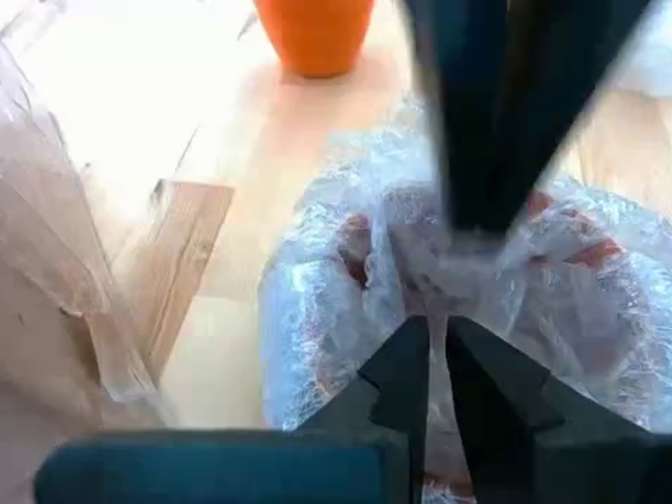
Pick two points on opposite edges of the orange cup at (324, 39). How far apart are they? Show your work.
Real size ≈ 6.4 cm
Edges: (269, 39), (364, 39)
Size in pixels = 364 - 269 = 95 px
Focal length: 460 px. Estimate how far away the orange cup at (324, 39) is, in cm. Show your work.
Distance = focal length · real size / size in pixels = 460 · 6.4 / 95 = 31.0 cm
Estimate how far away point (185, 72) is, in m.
0.314
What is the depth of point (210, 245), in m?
0.240
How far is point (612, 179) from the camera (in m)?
0.288
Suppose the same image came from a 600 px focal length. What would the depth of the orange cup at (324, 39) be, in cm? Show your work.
Distance = focal length · real size / size in pixels = 600 · 6.4 / 95 = 40.4 cm
